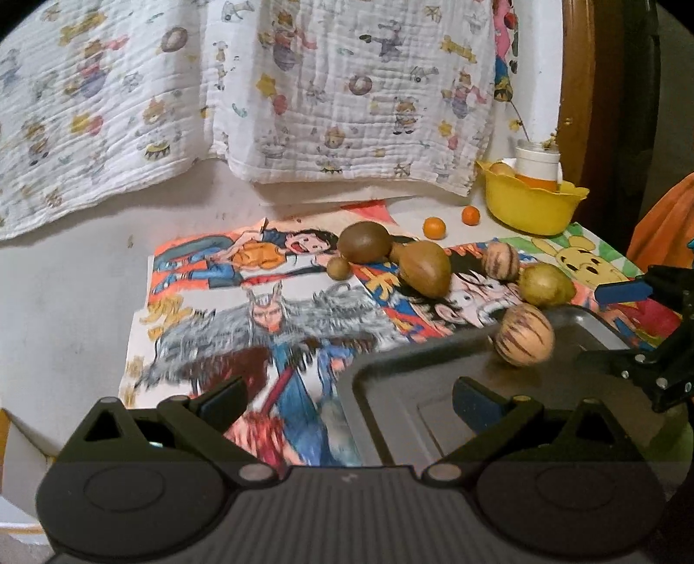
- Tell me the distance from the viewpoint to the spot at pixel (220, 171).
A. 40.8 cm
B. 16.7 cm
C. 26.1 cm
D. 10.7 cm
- A
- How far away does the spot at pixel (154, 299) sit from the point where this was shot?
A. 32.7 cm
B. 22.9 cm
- A
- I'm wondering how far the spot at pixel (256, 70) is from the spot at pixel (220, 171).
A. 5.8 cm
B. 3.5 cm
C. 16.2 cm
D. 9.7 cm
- C
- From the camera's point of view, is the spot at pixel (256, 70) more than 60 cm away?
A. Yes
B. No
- B
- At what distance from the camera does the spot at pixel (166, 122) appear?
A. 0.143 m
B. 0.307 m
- B
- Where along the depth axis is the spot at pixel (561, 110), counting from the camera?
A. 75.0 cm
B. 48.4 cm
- B
